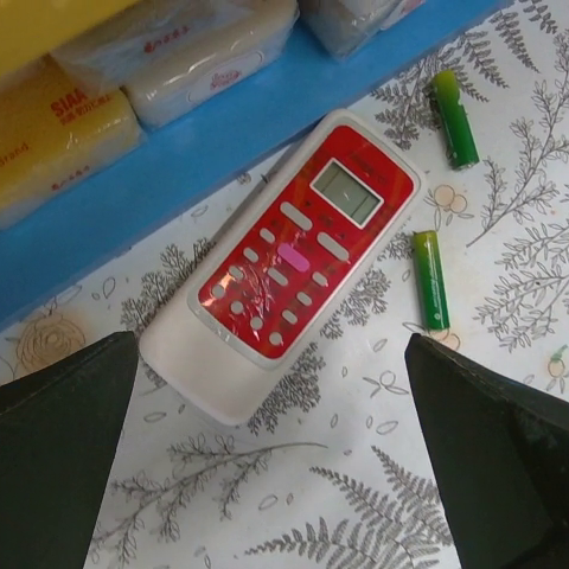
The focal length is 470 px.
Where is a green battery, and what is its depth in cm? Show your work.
Position in the image: (464, 148)
Edge pixels: (442, 72), (467, 166)
Size in pixels = sqrt((467 - 442)^2 + (166 - 72)^2) = 97 px
True size: about 4.3 cm
Depth = focal length * true size / size in pixels = 470 * 4.3 / 97 = 20.8 cm
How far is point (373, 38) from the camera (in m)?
0.20
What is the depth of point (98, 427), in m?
0.12
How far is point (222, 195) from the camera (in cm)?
20.0
